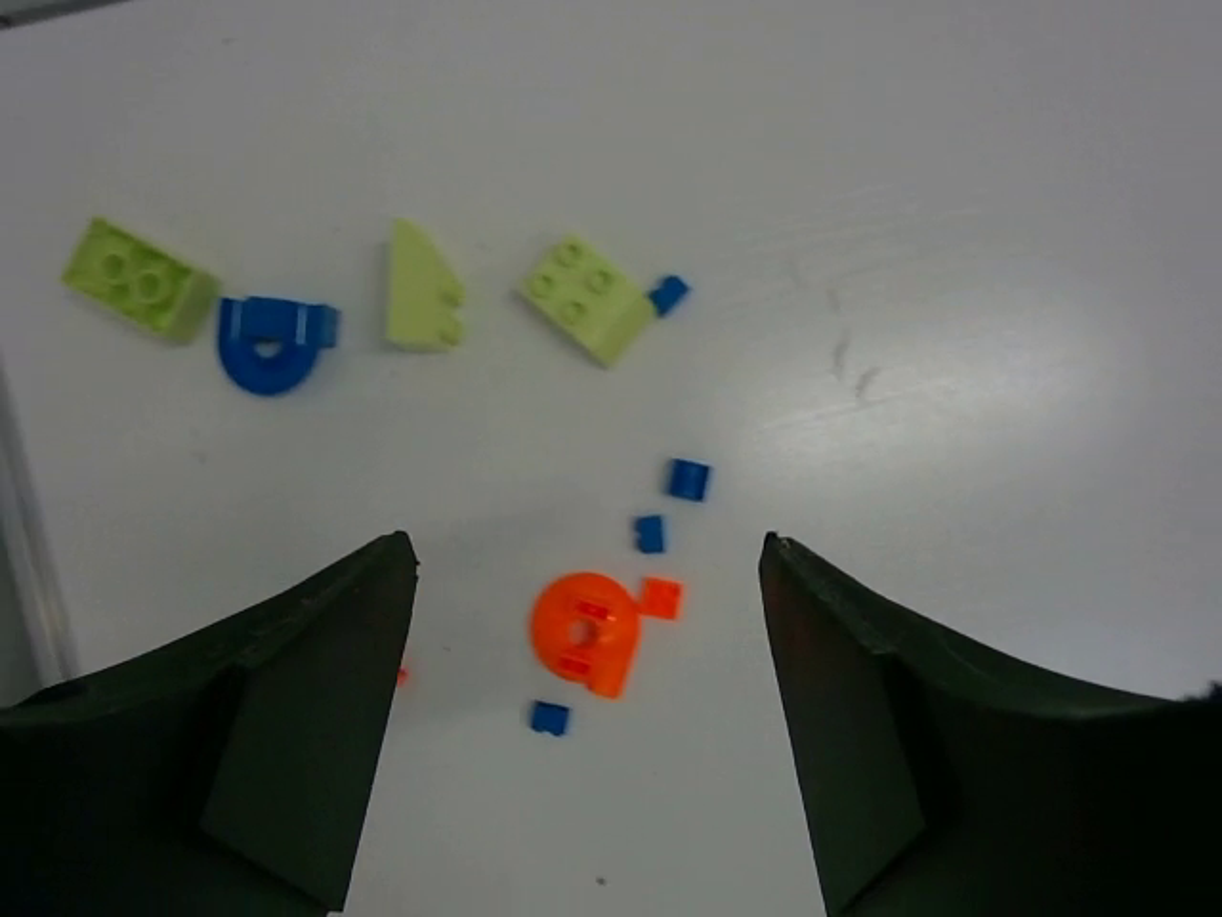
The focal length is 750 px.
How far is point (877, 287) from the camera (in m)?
0.316
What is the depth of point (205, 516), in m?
0.317
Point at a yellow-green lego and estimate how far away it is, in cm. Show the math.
Location: (146, 285)
Edges: (124, 316), (159, 248)
Apparent span = sqrt((159 - 124)^2 + (316 - 248)^2) = 76 px
Actual span: about 3.1 cm
Depth = focal length * actual span / apparent span = 750 * 3.1 / 76 = 30.6 cm
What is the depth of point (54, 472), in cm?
31.6
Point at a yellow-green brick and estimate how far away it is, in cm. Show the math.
Location: (426, 291)
Edges: (423, 348), (429, 239)
Apparent span = sqrt((429 - 423)^2 + (348 - 239)^2) = 109 px
Actual span: about 4.2 cm
Depth = focal length * actual span / apparent span = 750 * 4.2 / 109 = 28.9 cm
